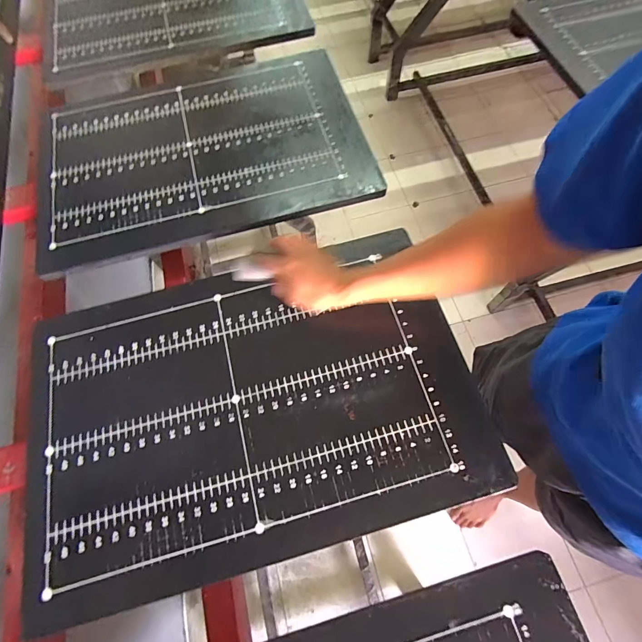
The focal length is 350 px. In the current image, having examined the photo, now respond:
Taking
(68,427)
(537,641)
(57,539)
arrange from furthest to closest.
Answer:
(68,427) > (57,539) > (537,641)

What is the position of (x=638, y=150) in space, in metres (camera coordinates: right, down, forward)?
(0.200, -0.107, 0.217)

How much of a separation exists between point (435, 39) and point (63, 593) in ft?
9.354

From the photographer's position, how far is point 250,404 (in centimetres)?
47.2

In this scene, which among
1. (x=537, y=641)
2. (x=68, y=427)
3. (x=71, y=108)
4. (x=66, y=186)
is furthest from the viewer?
(x=71, y=108)

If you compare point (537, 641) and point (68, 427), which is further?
point (68, 427)

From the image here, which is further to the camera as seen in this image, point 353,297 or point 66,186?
point 66,186

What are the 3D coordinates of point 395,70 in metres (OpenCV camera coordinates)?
(0.432, -1.452, 2.000)

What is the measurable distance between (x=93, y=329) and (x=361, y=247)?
431 mm

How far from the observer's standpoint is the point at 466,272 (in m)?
0.419

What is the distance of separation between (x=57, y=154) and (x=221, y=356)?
21.80 inches

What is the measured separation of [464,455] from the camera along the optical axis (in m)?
0.440

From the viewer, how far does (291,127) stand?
0.672 metres

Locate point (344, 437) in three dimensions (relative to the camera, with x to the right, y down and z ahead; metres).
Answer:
(0.031, 0.152, 0.452)

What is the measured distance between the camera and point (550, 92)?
82.60 inches

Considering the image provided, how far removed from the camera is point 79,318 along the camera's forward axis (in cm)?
53.0

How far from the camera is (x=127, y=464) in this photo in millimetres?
447

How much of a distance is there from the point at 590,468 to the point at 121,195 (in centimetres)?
83.0

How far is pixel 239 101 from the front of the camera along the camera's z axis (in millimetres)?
708

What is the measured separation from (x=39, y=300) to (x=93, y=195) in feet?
0.687

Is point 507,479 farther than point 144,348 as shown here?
No

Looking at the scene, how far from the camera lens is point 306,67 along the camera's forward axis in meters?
0.724

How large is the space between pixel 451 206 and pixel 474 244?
146.0 centimetres
